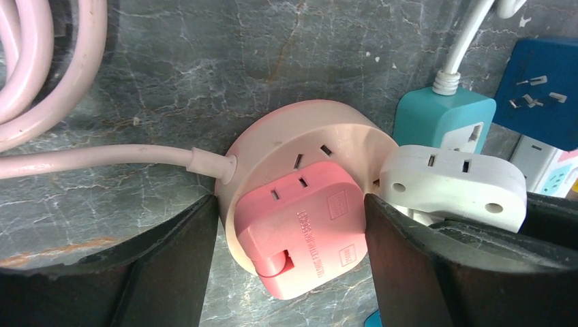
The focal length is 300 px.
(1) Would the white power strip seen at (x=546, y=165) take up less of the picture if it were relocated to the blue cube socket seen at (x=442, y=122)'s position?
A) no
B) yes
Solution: A) no
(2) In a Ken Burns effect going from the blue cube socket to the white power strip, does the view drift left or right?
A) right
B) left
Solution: A) right
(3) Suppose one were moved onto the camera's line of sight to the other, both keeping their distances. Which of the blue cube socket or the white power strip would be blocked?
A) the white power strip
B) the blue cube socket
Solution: A) the white power strip
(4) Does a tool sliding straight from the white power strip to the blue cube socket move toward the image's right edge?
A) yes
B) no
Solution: B) no
